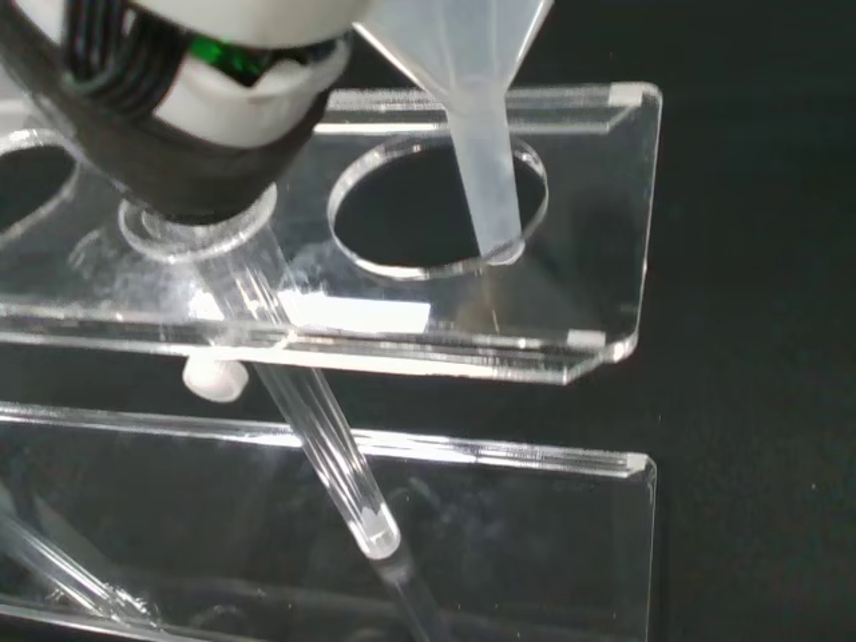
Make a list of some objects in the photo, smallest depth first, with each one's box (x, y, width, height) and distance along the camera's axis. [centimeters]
clear acrylic rack: [0, 80, 661, 304], 14.3 cm
small white cap: [182, 357, 67, 47], 18.7 cm

